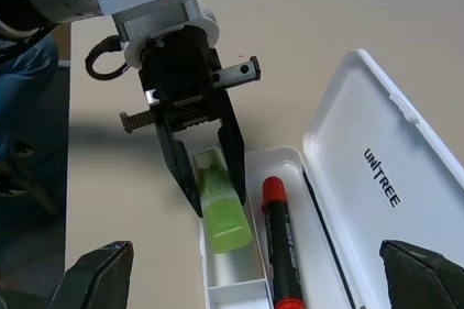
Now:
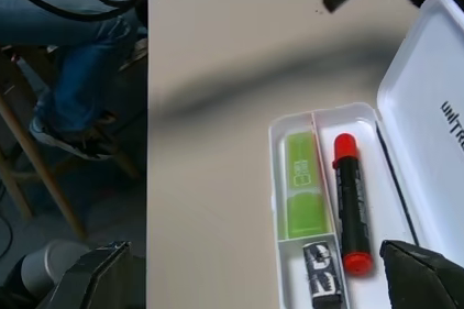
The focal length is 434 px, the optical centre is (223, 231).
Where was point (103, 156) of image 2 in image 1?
[17, 192]
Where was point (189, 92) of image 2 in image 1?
[113, 130]
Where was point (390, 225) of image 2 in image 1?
[321, 271]
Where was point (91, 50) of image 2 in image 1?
[8, 81]
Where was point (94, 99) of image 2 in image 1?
[9, 132]
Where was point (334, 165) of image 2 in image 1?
[263, 208]
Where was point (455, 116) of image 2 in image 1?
[378, 163]
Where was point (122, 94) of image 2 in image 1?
[41, 127]
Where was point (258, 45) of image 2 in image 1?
hidden
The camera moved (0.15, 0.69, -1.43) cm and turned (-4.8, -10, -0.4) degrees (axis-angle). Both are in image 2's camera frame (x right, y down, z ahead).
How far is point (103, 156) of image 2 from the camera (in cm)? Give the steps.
Same point in image 1: (17, 192)
Lens distortion: small
With the camera's turn undone = (17, 192) rotated by (4.8, 10, 0.4) degrees = (102, 157)
Parallax in x = 102 − 103 = -1 px, too small to triangulate
Depth by eye ≈ 146.5 cm
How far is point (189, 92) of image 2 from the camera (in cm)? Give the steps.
Same point in image 1: (113, 130)
Lens distortion: small
With the camera's turn undone = (113, 130) rotated by (4.8, 10, 0.4) degrees = (190, 94)
Parallax in y = 94 − 92 = 2 px, too small to triangulate
Depth by eye ≈ 45.2 cm
